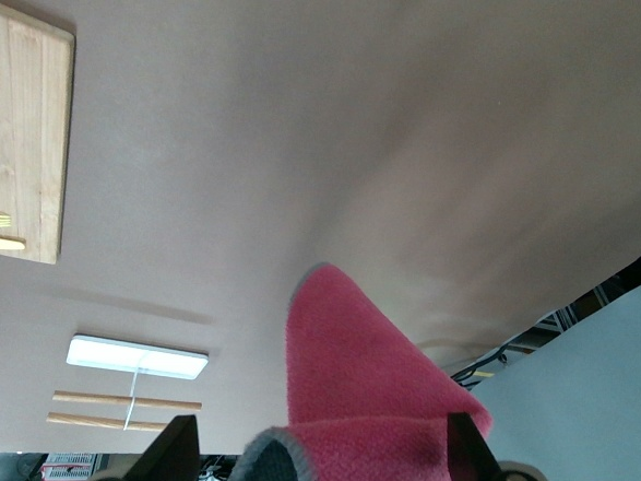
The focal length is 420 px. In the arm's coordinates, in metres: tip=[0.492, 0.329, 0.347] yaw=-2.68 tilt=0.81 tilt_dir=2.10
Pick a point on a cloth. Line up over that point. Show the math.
Cloth: pixel (360, 378)
Where the gripper would land: (307, 24)
Gap right in the picture ~ 0.017 m
Gap up in the picture ~ -0.024 m
Picture right, in the arm's axes = (cos(yaw), sin(yaw)) = (cos(-2.68), sin(-2.68)) = (-0.895, -0.445)
Picture up, in the arm's axes = (-sin(yaw), cos(yaw)) = (0.445, -0.895)
Move = gap right * picture right + gap up * picture up = 0.017 * (-0.895, -0.445) + (-0.024) * (0.445, -0.895) = (-0.026, 0.014) m
New position = tip + move = (0.492, 0.329) + (-0.026, 0.014) = (0.466, 0.343) m
Length of the move = sqrt((-0.026)**2 + 0.014**2) = 0.030 m
Lined up already (within 0.02 m)? 0.030 >= 0.02, so no
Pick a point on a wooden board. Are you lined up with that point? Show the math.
Wooden board: pixel (27, 132)
Where the gripper would land: (307, 24)
Gap right in the picture ~ -0.281 m
Gap up in the picture ~ -0.082 m
Picture right, in the arm's axes = (cos(yaw), sin(yaw)) = (cos(-2.68), sin(-2.68)) = (-0.895, -0.445)
Picture up, in the arm's axes = (-sin(yaw), cos(yaw)) = (0.445, -0.895)
Move = gap right * picture right + gap up * picture up = -0.281 * (-0.895, -0.445) + (-0.082) * (0.445, -0.895) = (0.215, 0.198) m
New position = tip + move = (0.492, 0.329) + (0.215, 0.198) = (0.707, 0.527) m
Length of the move = sqrt(0.215**2 + 0.198**2) = 0.292 m
Lined up (within 0.02 m)? 0.292 >= 0.02, so no
